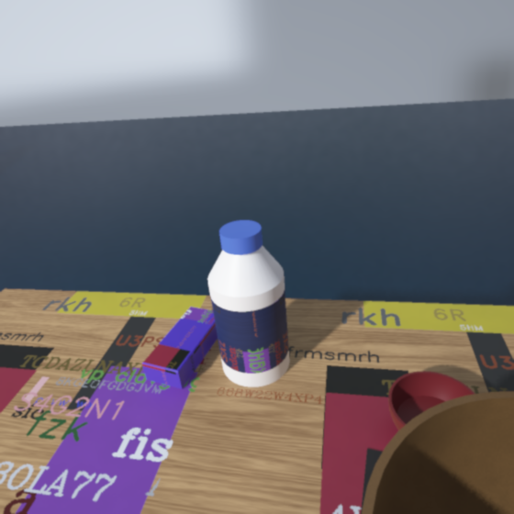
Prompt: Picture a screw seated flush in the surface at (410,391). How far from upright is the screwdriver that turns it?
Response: About 68 degrees

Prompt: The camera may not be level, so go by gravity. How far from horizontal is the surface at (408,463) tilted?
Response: About 83 degrees

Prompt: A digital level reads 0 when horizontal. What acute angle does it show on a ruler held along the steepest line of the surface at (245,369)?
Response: About 89 degrees

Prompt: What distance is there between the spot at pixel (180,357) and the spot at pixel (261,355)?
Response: About 3 inches

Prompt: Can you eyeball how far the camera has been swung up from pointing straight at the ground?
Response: About 60 degrees

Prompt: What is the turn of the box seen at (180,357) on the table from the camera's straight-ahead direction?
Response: About 25 degrees

